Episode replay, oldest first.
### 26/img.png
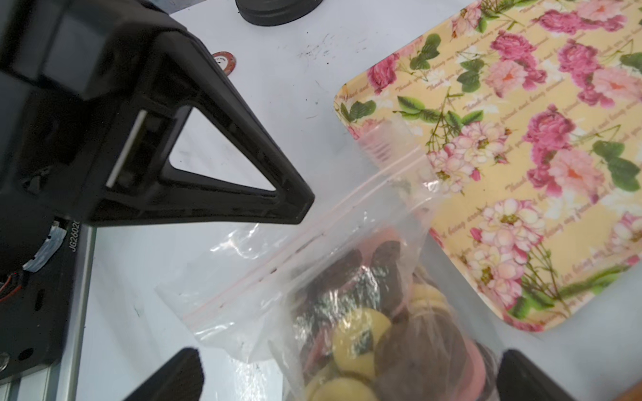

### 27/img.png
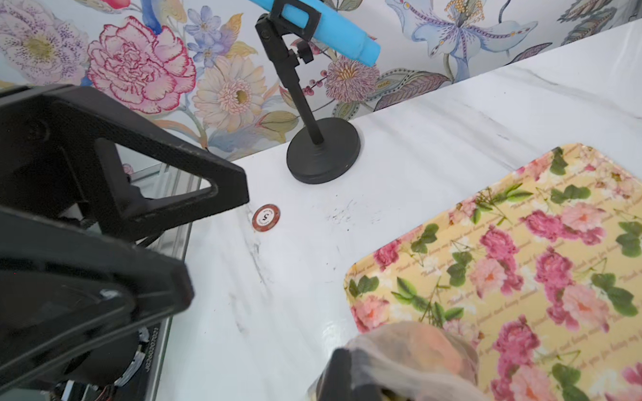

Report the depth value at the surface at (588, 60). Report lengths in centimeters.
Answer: 39.0
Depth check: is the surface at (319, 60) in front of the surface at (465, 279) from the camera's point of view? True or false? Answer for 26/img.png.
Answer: False
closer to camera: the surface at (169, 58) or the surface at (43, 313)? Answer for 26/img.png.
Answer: surface at (169, 58)
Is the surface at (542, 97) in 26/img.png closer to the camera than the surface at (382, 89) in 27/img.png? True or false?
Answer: True
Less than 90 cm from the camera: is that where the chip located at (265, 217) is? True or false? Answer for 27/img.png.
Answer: True
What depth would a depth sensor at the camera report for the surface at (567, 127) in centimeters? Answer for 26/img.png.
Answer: 21.1
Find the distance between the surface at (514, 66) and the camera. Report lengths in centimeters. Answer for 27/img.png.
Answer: 43.2
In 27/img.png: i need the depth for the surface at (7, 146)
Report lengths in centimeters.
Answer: 11.6
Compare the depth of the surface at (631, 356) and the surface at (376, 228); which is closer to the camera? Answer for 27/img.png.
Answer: surface at (631, 356)
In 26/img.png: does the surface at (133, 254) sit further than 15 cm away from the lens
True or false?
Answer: True
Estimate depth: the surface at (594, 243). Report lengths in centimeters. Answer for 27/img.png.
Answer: 27.3
